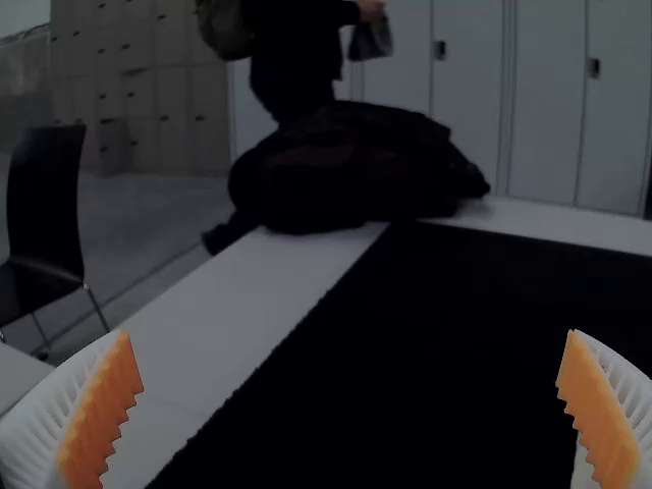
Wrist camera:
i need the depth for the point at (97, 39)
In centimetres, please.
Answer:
approx. 400.7 centimetres
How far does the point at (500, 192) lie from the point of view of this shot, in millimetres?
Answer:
approx. 3444 millimetres
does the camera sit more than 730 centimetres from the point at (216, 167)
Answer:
no
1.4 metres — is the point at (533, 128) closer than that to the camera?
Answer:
no
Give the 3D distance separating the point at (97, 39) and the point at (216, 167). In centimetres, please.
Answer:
approx. 168.2 centimetres
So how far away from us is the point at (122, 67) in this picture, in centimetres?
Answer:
approx. 403.0 centimetres
